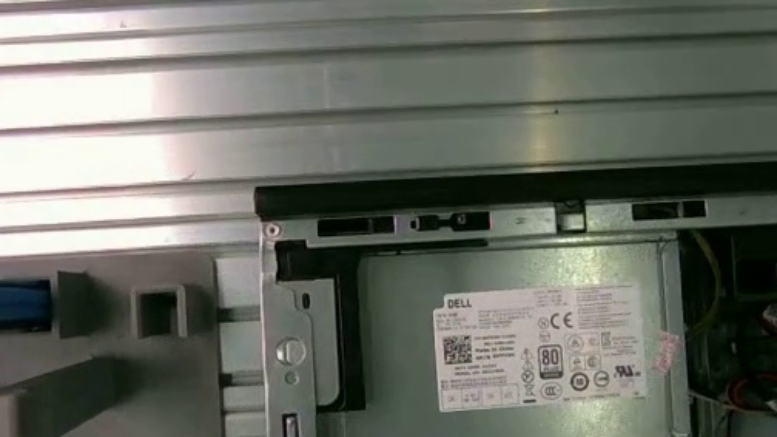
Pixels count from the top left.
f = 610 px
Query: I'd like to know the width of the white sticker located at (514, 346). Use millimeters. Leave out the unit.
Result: 42
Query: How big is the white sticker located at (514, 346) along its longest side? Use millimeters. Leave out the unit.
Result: 77
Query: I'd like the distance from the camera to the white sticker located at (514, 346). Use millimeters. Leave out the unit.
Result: 222
